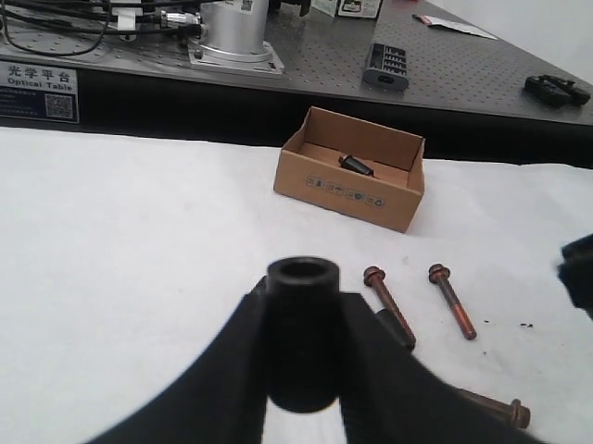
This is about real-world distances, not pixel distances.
the spot at [554, 106]–the spot at [136, 219] distance	72.2 centimetres
the cardboard box at [352, 180] / the upright black sleeve at [301, 334] distance	36.7 centimetres
the upright black sleeve at [301, 334] depth	10.3 centimetres
distance camera to the cardboard box at [352, 180]	46.2 centimetres
the spot at [554, 106] depth value	79.3 centimetres
measured depth of the spot at [125, 154]	49.7 centimetres
depth of the spot at [136, 219]	40.9 centimetres
lens-to-spot at [20, 115] distance	56.0 centimetres
